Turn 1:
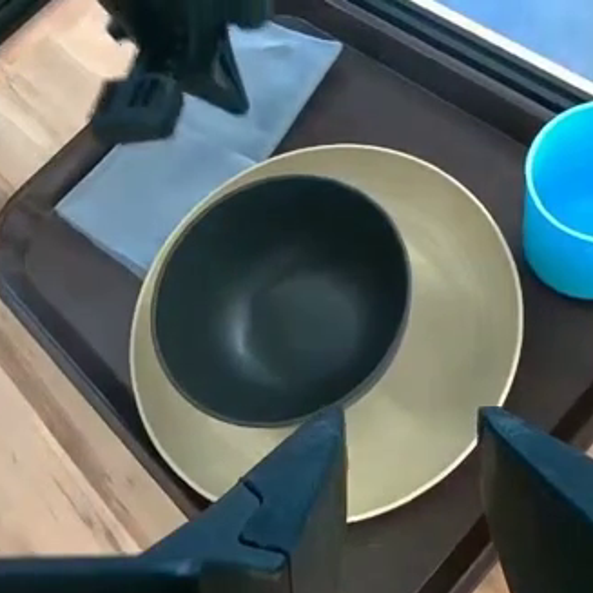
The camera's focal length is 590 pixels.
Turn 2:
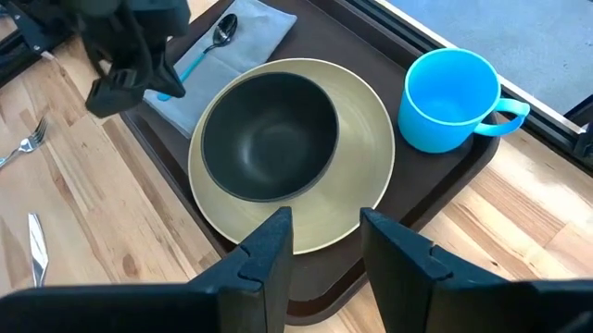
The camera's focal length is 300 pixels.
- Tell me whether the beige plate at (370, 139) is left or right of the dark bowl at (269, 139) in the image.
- Right.
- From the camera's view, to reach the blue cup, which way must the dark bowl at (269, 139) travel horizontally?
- Right.
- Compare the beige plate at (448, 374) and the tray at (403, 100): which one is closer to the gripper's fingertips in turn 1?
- The beige plate.
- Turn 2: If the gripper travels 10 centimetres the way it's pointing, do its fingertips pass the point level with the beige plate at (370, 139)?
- No.
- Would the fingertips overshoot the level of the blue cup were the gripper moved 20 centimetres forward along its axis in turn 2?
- No.
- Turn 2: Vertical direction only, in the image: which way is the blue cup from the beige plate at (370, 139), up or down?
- Up.
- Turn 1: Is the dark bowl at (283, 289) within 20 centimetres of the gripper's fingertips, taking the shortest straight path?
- No.
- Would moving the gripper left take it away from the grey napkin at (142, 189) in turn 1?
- No.
